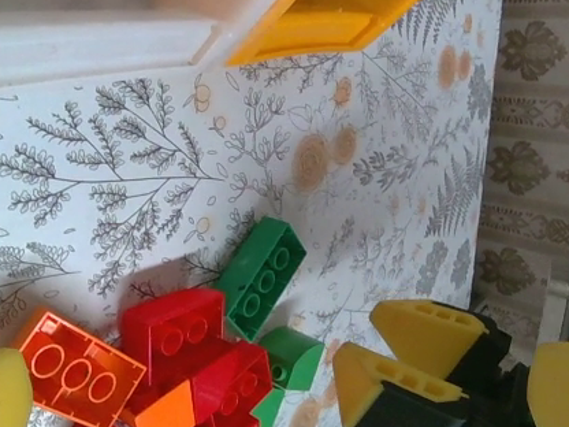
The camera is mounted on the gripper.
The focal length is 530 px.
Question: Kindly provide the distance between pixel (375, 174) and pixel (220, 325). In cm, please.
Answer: Roughly 19.9cm in a straight line.

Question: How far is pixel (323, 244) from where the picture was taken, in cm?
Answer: Estimated at 38.4cm.

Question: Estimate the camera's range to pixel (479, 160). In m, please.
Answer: I'd say 0.609m.

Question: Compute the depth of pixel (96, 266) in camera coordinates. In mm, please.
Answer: Looks like 237mm.

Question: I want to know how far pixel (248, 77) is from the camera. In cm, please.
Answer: 28.7cm or so.

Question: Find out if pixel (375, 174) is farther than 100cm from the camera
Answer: No

